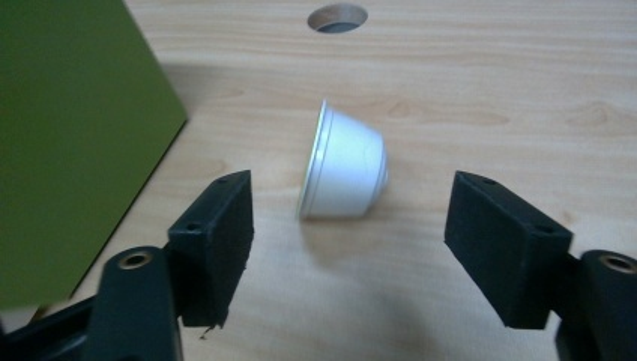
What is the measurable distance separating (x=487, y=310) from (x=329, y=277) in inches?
2.41

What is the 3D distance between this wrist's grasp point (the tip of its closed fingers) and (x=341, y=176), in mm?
14

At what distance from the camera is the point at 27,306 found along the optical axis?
5.00 inches

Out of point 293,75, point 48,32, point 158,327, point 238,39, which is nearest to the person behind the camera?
point 158,327

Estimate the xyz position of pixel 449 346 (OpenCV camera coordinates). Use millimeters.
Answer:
(47, 60, 116)

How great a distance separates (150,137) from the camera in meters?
0.180

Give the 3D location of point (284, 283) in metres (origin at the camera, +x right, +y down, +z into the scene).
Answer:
(-0.014, 0.044, 0.138)

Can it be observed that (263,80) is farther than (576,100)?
Yes

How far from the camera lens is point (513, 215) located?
0.238 feet

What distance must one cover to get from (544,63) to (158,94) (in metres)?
0.232

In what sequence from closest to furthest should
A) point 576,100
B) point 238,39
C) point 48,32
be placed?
point 48,32 < point 576,100 < point 238,39

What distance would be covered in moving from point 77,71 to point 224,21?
0.182m

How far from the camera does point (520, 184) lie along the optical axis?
153mm

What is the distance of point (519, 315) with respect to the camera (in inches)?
2.81

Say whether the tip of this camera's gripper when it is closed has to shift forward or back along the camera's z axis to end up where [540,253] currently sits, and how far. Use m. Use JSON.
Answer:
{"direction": "back", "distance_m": 0.045}

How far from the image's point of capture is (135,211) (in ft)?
0.560

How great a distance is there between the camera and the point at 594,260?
0.208ft

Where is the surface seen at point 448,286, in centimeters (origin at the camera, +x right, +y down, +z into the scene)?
(5.2, 4.2, 12.9)

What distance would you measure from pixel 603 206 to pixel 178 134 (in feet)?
0.735

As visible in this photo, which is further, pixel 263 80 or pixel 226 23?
pixel 226 23

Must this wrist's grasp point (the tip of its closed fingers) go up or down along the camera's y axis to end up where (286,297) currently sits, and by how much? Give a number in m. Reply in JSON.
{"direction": "down", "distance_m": 0.041}

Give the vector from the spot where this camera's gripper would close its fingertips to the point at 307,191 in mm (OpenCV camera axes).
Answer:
(-13, -2, 12)

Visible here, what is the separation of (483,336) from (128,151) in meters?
0.178

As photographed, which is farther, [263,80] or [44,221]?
[263,80]

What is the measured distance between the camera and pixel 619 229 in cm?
13.4

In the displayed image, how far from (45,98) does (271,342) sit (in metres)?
0.128

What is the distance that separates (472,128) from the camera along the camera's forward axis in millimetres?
177
